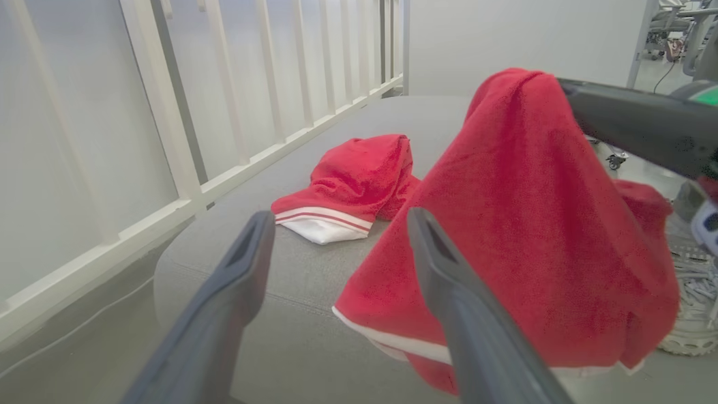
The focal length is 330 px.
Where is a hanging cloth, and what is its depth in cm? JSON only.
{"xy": [524, 222], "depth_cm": 15.6}
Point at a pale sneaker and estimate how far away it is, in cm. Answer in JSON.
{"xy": [714, 303], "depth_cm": 59.8}
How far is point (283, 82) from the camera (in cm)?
110.1
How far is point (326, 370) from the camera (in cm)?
38.1
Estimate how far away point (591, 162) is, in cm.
13.8
